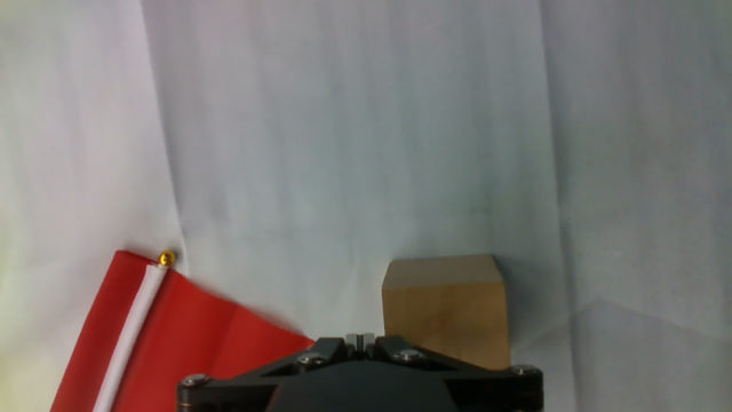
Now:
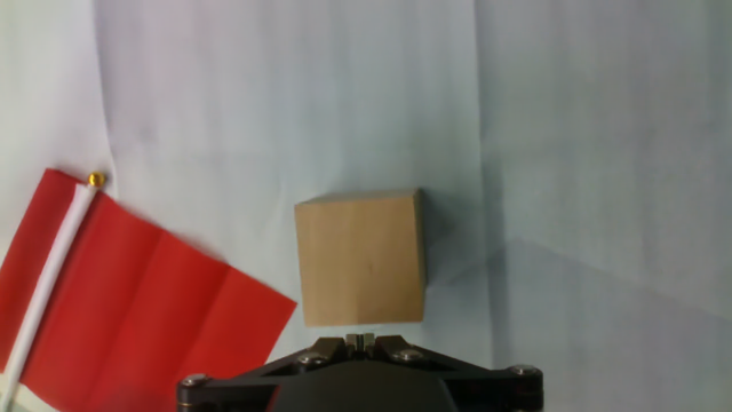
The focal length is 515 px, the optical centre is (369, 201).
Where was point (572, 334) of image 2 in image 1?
[655, 391]
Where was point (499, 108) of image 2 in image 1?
[574, 170]
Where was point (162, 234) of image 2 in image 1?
[237, 308]
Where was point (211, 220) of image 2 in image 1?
[284, 292]
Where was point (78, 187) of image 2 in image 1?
[148, 266]
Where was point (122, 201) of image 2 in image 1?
[194, 278]
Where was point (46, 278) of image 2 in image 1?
[121, 357]
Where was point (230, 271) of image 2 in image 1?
[307, 341]
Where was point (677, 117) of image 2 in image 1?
out of view
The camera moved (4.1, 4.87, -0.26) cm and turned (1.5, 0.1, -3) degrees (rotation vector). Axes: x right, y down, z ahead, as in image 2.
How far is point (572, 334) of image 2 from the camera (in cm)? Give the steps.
Same point in image 1: (655, 391)
Lens distortion: small
Corrected for the turn = (655, 391) rotated by (-1.5, -0.1, 3) degrees = (646, 421)
Disparity in y = 421 − 334 = 87 px
Pixels from centre = 421 − 201 = 220 px
Depth = (focal length × move down − pixels from centre × move ahead) / disparity = (515 × 4.87 − 220 × (-0.26)) / 87 = (2508.05 − (-57.2)) / 87 = 2565.25 / 87 = 29.5 cm
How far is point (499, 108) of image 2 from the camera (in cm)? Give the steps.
Same point in image 1: (574, 170)
Lens distortion: small
Corrected for the turn = (574, 170) rotated by (-1.5, -0.1, 3) degrees = (574, 194)
Disparity in y = 194 − 108 = 86 px
Pixels from centre = 194 − 201 = -7 px
Depth = (focal length × move down − pixels from centre × move ahead) / disparity = (515 × 4.87 − (-7) × (-0.26)) / 86 = (2508.05 − 1.82) / 86 = 2506.23 / 86 = 29.1 cm
